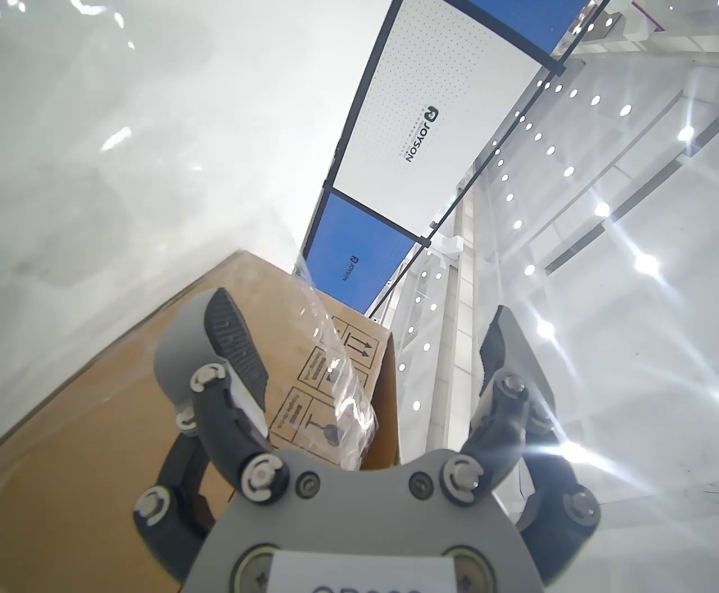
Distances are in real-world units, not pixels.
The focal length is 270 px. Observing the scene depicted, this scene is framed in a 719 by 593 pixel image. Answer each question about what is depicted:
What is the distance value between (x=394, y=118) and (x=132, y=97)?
88.47 inches

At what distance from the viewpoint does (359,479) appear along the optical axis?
0.060 meters

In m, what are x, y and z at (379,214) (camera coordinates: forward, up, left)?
(2.444, 0.753, -0.130)

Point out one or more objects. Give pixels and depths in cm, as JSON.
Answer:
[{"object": "box", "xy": [100, 427], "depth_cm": 12.3}]

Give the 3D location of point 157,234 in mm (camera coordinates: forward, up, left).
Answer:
(142, 34, 114)

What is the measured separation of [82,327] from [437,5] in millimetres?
2304

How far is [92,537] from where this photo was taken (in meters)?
0.099

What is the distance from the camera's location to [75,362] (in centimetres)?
13.0

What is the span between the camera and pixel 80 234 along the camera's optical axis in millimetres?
101

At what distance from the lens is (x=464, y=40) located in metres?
1.557

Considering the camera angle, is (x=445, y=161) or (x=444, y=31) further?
(x=445, y=161)

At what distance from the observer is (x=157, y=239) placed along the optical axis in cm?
14.4

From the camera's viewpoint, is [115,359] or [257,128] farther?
[257,128]

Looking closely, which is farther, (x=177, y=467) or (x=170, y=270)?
(x=170, y=270)

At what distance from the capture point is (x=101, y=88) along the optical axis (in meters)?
0.081

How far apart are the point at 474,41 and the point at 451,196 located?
3.243ft

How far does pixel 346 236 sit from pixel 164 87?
262.8cm

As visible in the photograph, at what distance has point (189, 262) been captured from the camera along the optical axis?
0.185m
